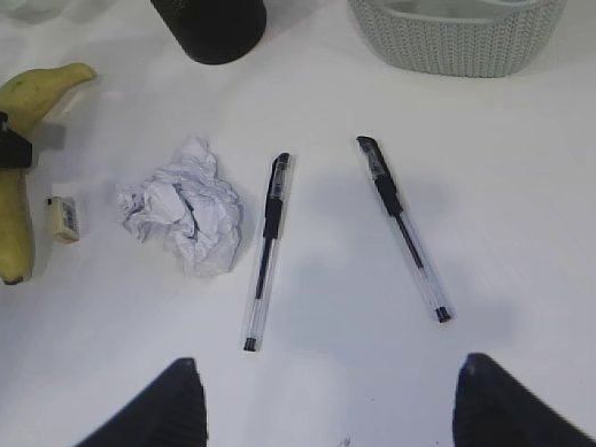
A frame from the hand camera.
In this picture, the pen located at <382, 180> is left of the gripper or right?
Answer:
right
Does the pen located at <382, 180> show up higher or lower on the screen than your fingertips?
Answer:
higher
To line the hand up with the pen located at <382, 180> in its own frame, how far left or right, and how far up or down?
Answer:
right by 4.7 cm, down by 4.6 cm
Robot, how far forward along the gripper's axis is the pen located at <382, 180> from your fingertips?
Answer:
28.8 cm
